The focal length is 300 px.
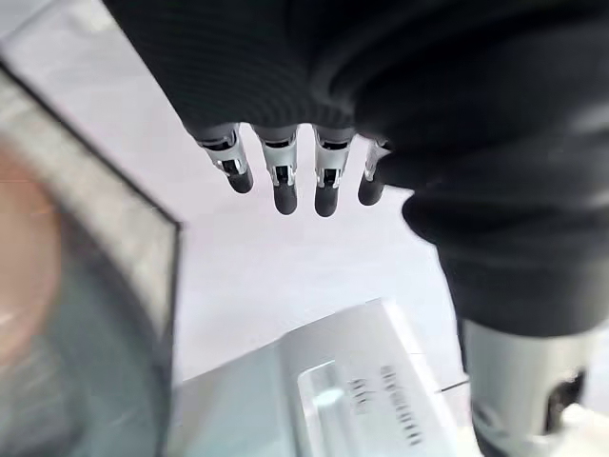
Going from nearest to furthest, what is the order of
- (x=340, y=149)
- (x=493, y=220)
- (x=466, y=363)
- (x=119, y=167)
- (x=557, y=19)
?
(x=557, y=19) < (x=493, y=220) < (x=466, y=363) < (x=340, y=149) < (x=119, y=167)

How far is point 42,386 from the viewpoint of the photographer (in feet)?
0.74

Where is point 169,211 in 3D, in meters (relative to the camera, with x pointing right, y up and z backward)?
(-0.606, 0.147, -1.285)

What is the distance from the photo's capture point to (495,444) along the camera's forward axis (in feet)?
0.43

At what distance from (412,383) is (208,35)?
0.924ft

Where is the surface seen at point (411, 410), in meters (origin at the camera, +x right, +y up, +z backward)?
(0.084, -0.138, -0.251)

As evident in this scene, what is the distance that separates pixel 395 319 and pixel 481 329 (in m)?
0.21

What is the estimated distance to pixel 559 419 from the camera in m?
0.11

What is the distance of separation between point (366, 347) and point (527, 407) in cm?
18.7

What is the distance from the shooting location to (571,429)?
0.386ft

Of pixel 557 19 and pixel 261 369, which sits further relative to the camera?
pixel 261 369

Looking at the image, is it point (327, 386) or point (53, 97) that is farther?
point (53, 97)

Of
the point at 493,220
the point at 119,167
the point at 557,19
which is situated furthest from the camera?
the point at 119,167

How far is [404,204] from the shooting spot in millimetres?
90

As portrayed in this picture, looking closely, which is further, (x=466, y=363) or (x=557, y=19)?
(x=466, y=363)

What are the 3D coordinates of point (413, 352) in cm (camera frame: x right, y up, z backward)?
(9.5, -9.8, -27.6)

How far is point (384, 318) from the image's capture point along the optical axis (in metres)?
0.30

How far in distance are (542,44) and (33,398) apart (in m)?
0.33

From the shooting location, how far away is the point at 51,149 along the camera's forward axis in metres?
0.86

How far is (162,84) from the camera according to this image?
0.248ft

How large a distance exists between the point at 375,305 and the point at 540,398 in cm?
22.1

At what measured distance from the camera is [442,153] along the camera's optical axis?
0.198 ft

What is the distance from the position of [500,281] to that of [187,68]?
3.71 inches
